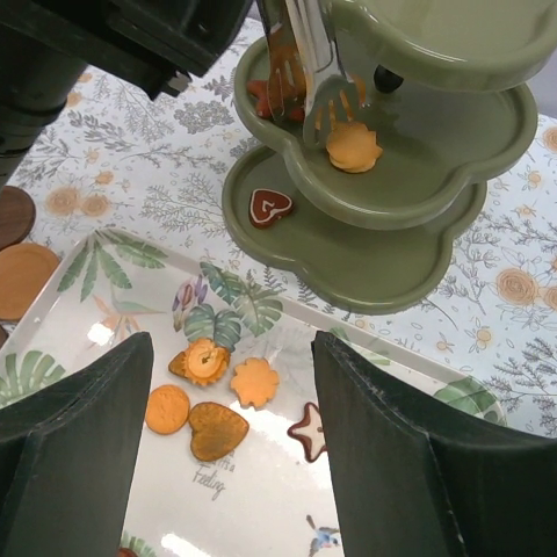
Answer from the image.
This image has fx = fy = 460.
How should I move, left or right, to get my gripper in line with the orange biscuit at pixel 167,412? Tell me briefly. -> From what I can see, left.
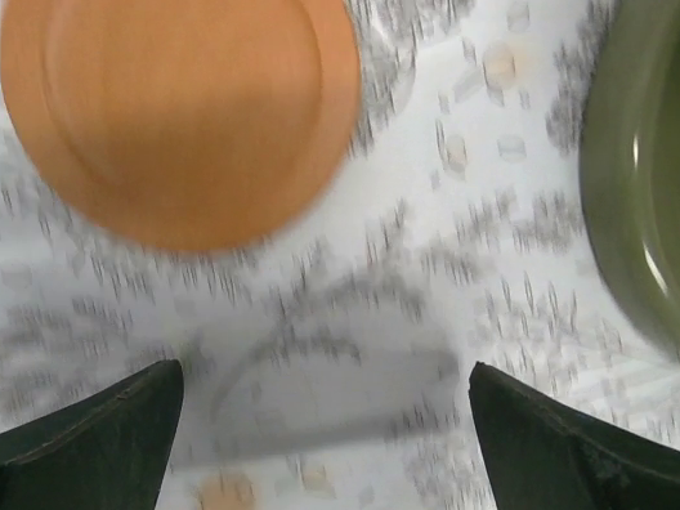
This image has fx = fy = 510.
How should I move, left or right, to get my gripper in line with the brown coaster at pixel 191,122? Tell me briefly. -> From what I can see, left.
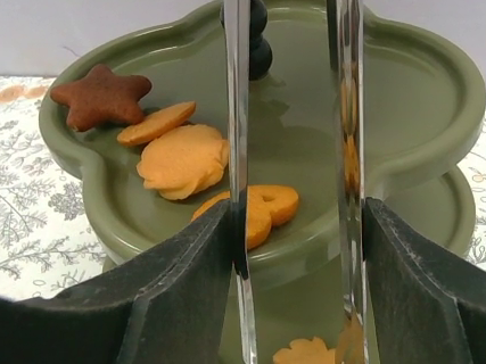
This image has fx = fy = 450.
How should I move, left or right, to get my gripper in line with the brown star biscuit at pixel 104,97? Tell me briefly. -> From what I can see, left.
